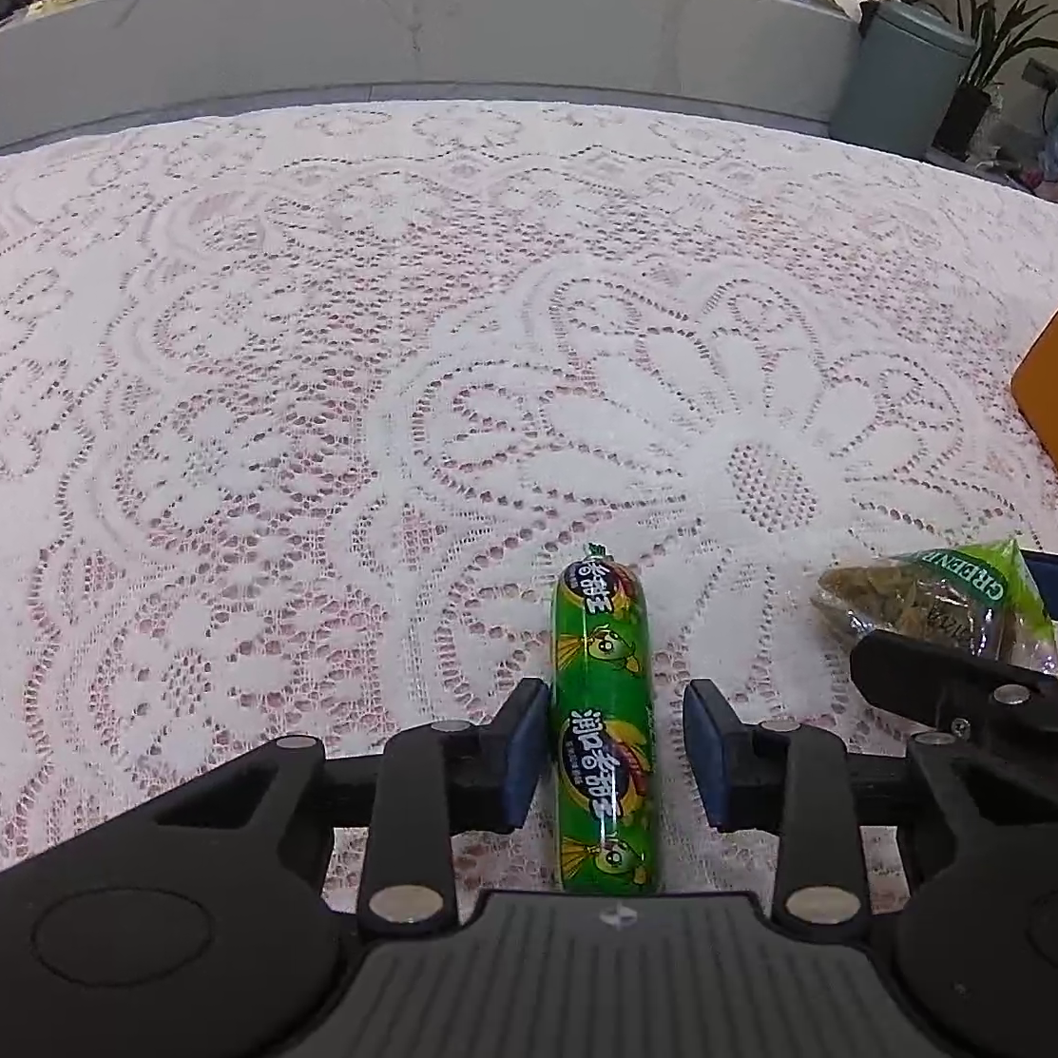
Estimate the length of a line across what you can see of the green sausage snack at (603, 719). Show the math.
Physical size ≈ 2.0 cm
Edge pixels: (552, 722), (652, 718)
Size in pixels = √((652 − 552)² + (722 − 718)²) = 100 px
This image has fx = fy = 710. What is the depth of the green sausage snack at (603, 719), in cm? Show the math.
Depth = focal length × physical size ÷ size in pixels = 710 × 2.0 ÷ 100 = 14.2 cm
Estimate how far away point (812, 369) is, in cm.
26.5
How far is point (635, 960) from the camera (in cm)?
5.4
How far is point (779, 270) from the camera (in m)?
0.303
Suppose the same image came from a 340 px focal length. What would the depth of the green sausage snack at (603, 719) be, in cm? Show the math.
Depth = focal length × physical size ÷ size in pixels = 340 × 2.0 ÷ 100 = 6.8 cm
